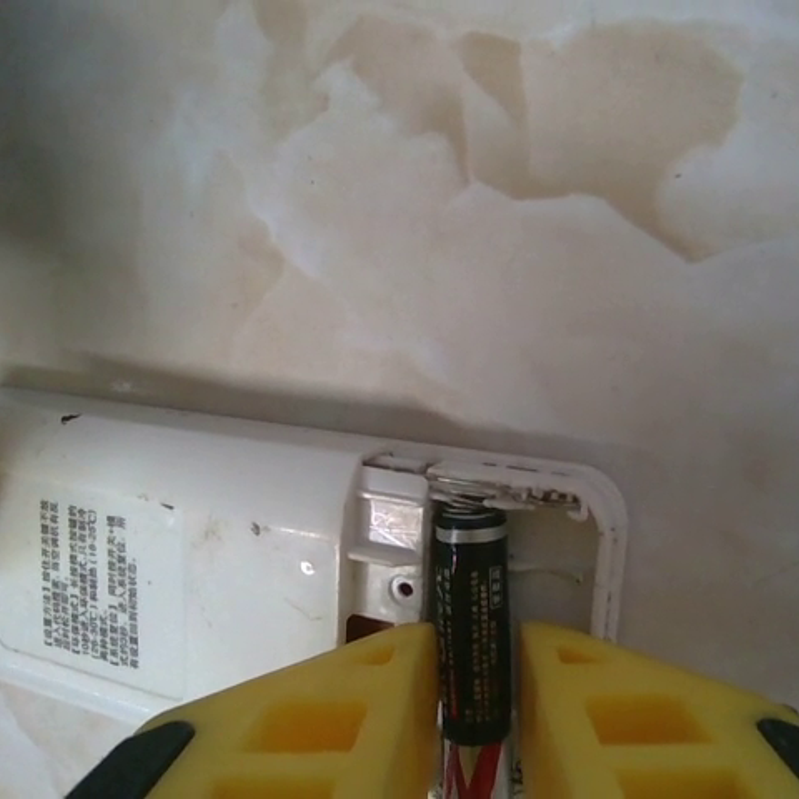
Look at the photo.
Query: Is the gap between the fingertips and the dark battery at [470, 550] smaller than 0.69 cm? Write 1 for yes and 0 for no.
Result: 0
